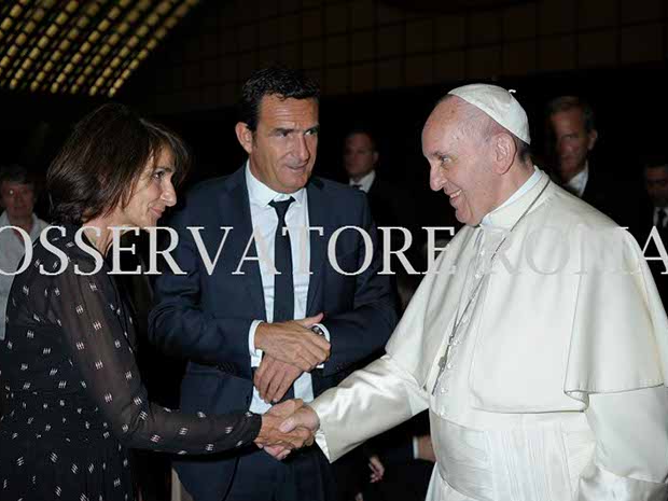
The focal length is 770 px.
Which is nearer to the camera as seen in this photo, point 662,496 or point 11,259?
point 662,496

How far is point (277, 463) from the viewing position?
8.13 ft

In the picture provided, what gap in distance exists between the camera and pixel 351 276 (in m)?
2.67

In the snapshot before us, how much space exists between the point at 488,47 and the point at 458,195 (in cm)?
1093

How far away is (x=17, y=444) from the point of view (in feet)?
6.34

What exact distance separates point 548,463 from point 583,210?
27.7 inches

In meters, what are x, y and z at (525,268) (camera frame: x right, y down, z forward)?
(0.53, 0.05, 2.16)

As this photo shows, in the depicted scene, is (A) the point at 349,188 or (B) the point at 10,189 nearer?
(A) the point at 349,188

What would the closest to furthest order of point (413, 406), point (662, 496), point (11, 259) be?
point (662, 496)
point (413, 406)
point (11, 259)

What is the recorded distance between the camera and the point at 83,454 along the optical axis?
1.95 metres

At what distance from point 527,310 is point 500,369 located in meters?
0.18

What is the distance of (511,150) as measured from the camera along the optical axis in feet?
7.19

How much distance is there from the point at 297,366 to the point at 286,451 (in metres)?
0.27

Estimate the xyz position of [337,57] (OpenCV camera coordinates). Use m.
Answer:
(0.07, -3.61, 14.41)

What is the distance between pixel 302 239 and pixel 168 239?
0.51 m

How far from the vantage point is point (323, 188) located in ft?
9.05

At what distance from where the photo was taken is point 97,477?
198 cm

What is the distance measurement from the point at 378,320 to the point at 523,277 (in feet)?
2.11

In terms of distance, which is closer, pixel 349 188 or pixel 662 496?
pixel 662 496

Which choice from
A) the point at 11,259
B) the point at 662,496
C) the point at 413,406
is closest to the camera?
the point at 662,496

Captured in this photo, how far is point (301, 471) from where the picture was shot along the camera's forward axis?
2.50m

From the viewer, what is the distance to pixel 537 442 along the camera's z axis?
6.61ft

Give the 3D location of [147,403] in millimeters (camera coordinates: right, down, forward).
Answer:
(-490, 401, 2008)
